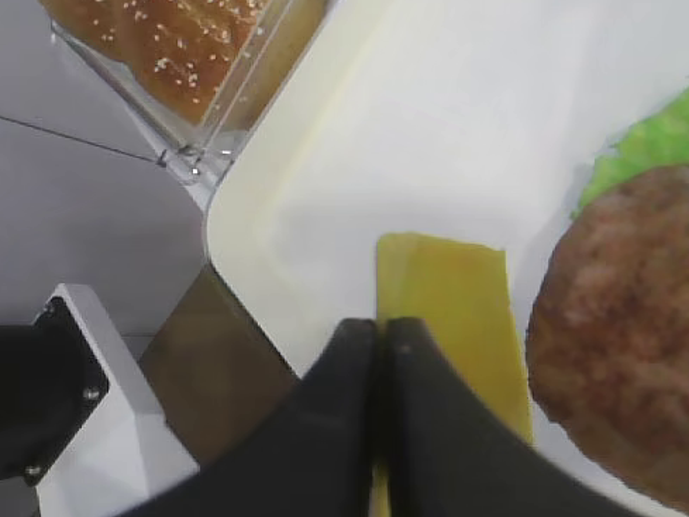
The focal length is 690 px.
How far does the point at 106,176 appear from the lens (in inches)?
49.93

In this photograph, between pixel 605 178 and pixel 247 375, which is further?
pixel 247 375

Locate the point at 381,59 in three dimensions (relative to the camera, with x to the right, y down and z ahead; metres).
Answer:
(0.015, -0.084, 0.287)

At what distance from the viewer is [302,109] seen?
0.298m

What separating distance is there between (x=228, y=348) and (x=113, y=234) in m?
0.396

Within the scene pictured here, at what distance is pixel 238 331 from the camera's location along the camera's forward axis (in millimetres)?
1616

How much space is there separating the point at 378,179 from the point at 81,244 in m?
1.197

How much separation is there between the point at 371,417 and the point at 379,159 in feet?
0.625

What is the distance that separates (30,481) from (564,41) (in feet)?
1.425

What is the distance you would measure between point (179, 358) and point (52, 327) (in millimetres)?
1288

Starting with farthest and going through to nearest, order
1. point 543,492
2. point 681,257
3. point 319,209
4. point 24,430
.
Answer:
1. point 24,430
2. point 319,209
3. point 681,257
4. point 543,492

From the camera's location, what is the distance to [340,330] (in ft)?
0.370

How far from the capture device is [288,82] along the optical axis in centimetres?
28.9

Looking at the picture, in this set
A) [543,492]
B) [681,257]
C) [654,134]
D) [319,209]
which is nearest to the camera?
[543,492]

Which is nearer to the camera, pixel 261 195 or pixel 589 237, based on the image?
pixel 589 237

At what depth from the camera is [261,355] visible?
61.69 inches

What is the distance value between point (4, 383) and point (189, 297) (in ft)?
4.366

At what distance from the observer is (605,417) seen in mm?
181

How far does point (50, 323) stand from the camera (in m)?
0.471

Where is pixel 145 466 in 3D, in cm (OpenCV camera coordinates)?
(-11.8, 12.4, 42.8)

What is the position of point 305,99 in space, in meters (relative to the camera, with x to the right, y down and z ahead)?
(-0.017, -0.069, 0.296)

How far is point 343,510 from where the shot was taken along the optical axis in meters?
0.061

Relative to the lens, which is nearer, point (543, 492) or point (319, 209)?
point (543, 492)
